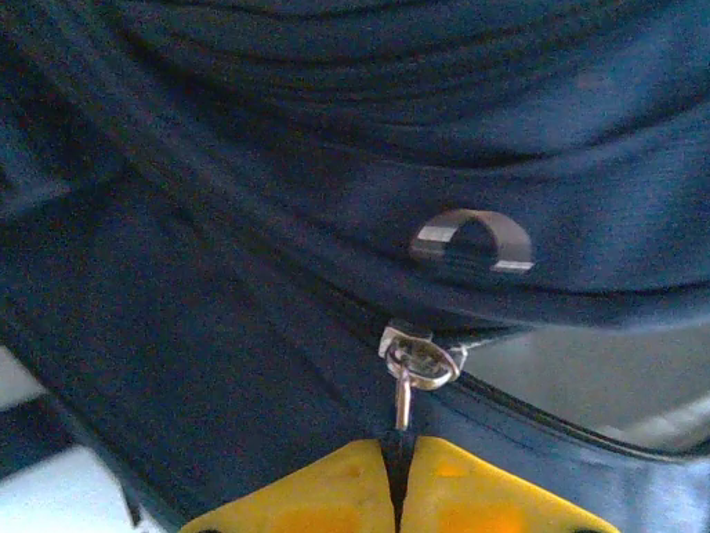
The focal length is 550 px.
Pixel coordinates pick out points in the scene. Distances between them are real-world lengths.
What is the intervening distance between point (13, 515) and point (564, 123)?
0.216m

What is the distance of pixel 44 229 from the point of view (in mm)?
174

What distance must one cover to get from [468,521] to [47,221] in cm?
15.9

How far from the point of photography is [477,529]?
0.069 metres

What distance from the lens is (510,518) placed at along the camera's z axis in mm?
68

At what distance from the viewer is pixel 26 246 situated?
0.174 meters

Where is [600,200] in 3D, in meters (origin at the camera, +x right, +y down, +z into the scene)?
(0.043, -0.011, 0.093)

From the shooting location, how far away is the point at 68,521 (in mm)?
199

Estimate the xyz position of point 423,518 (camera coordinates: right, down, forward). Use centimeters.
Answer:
(0.8, 3.1, 6.6)

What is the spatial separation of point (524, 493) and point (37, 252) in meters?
0.163

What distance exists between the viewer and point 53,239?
17.4 cm

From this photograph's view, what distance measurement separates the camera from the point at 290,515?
7.0cm

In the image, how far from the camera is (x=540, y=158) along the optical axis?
0.307ft

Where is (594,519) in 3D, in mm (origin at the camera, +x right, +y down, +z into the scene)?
(30, 31, 65)

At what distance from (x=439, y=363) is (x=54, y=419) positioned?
0.176 metres

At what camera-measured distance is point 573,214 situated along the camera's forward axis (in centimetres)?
9.3
